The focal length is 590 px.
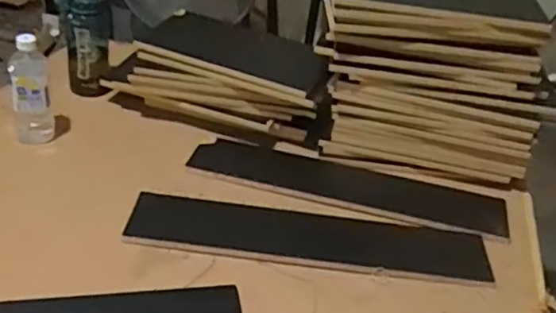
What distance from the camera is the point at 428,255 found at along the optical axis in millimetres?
950

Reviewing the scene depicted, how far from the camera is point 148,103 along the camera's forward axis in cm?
119.0

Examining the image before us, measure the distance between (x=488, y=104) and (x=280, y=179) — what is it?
40.7 cm

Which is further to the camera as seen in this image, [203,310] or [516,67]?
[516,67]

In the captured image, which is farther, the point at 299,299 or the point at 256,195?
the point at 256,195

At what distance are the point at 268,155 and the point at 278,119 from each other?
0.075 meters

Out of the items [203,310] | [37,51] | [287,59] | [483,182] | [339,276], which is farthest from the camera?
[287,59]

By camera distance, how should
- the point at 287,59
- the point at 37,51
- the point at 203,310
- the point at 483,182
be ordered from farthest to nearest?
the point at 287,59 > the point at 483,182 > the point at 37,51 > the point at 203,310

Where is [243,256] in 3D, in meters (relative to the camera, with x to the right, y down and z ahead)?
(-0.053, 0.155, 0.912)

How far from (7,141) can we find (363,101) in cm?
65.1

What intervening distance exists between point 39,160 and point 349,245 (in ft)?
1.941

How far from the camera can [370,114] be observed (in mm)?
1122

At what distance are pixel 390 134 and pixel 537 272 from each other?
0.353m

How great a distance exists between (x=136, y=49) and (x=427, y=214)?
68.9cm

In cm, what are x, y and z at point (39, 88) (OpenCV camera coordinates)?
(-41.6, -11.8, 102.8)

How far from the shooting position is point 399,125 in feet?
3.670

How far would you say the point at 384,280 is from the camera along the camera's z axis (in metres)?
0.906

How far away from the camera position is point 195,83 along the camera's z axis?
1167 mm

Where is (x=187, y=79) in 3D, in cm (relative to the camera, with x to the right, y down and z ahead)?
(-18.0, -15.1, 116.6)

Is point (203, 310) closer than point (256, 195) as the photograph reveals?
Yes

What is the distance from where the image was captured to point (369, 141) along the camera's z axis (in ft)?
3.735

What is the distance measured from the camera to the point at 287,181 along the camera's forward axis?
3.652ft

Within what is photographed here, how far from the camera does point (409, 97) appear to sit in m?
1.099
